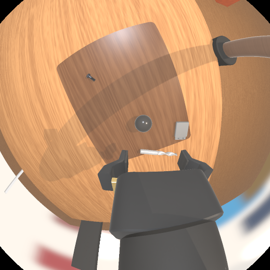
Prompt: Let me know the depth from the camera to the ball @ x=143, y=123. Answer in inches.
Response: 8.9 inches

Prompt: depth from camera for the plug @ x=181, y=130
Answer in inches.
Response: 10.5 inches

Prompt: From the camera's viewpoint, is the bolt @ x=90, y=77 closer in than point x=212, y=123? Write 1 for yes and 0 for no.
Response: 1

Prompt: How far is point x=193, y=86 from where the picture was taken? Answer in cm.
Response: 22.4 centimetres

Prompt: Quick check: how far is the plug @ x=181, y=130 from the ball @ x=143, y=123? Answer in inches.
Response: 4.4 inches

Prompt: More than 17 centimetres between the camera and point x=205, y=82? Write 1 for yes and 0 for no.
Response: 1

